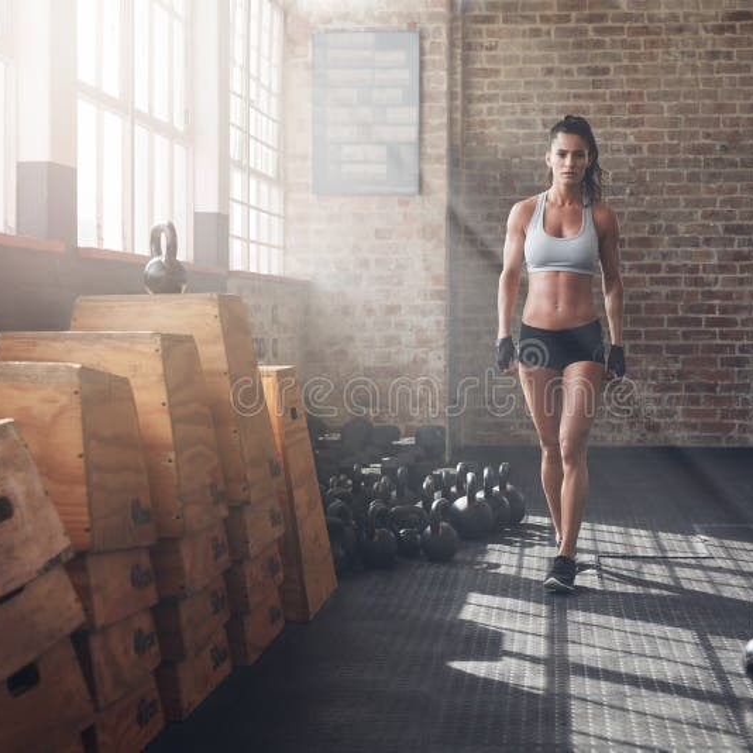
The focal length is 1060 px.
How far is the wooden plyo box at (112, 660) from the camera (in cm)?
237.1
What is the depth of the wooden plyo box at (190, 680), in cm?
275.2
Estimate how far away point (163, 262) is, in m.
3.699
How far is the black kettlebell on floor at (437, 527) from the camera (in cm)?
456.2
